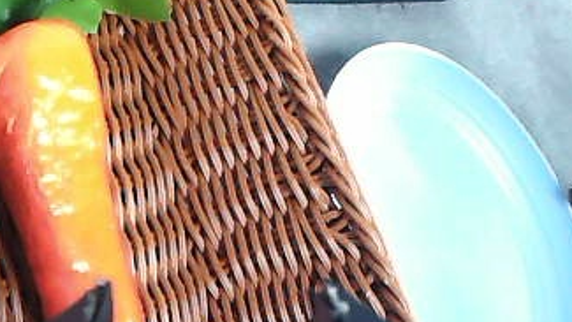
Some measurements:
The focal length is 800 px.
Q1. If the gripper must move away from the carrot @ 29,83, should it shift left or right in this view?
A1. Right.

Q2. A gripper heading camera-right to come level with the carrot @ 29,83 halts here. Which error is this, overshot or stopped short?
A2. Overshot.

